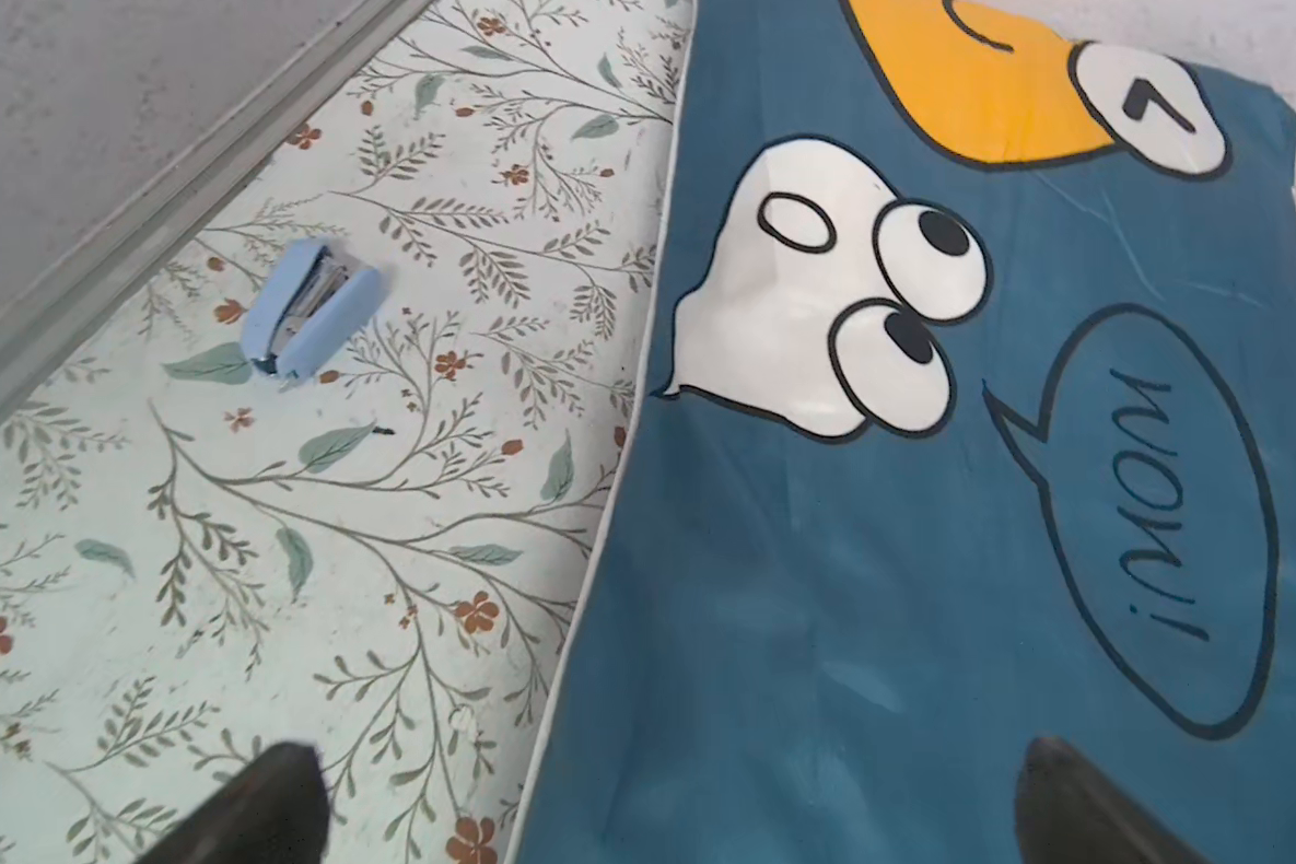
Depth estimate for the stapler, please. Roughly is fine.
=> Looks like 12 inches.
